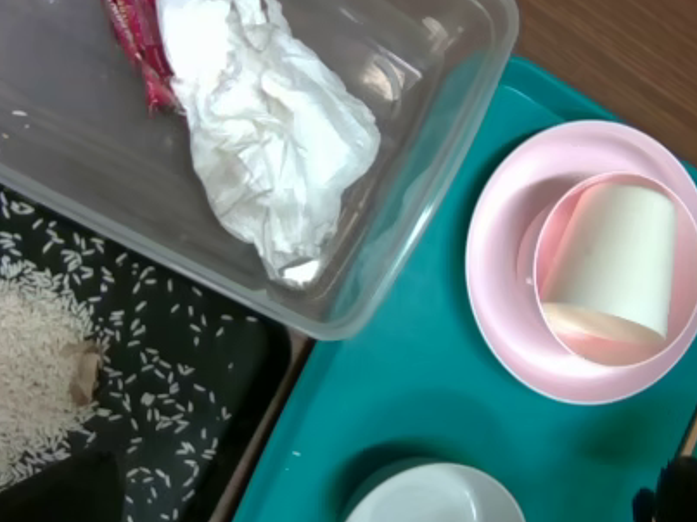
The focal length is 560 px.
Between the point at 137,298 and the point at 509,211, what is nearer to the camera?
the point at 137,298

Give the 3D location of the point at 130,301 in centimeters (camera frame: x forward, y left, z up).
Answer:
(32.6, 12.2, -2.3)

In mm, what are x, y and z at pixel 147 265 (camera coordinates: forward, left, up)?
(327, 113, -3)

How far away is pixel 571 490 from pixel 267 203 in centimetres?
28.6

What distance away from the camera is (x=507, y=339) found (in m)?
0.355

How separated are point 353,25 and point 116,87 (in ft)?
0.465

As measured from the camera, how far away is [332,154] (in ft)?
1.030

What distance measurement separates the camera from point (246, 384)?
13.22 inches

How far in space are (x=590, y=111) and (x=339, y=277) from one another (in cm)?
20.3

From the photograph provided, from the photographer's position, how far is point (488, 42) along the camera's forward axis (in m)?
0.268

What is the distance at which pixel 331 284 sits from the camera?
339 millimetres

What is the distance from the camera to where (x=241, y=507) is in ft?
1.079

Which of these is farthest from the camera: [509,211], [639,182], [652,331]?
[509,211]

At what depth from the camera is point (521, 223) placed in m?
0.364

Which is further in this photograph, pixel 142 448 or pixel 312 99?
pixel 142 448

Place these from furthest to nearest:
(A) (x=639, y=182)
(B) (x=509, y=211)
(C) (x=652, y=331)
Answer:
(B) (x=509, y=211) → (A) (x=639, y=182) → (C) (x=652, y=331)

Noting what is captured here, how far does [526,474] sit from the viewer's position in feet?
1.218

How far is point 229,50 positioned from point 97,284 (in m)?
0.147

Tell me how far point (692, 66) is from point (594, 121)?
0.108m

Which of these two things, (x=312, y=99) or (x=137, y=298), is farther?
(x=137, y=298)

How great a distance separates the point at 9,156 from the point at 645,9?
0.417 metres

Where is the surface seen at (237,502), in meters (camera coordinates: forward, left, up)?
(0.335, 0.066, -0.144)

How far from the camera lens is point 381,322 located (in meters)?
0.354
